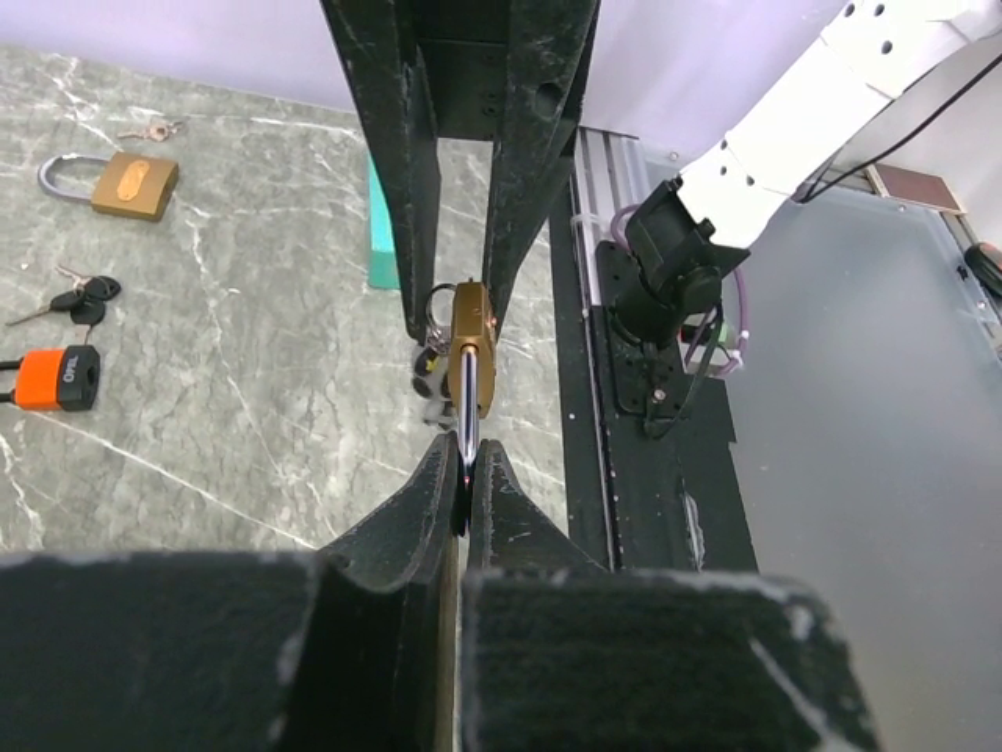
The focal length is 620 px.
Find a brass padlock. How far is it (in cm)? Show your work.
Location: (133, 187)
Edges: (40, 169), (169, 192)
Size in the image = √((169 - 40)² + (192 - 169)²) = 131 px
Actual size ≈ 10.7 cm
Depth = focal length × actual size / size in the image = 620 × 10.7 / 131 = 50.6 cm
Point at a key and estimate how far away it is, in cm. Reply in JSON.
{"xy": [68, 301], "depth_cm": 45.6}
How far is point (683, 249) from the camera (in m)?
0.456
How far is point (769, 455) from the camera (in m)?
0.542
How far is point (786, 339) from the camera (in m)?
0.626
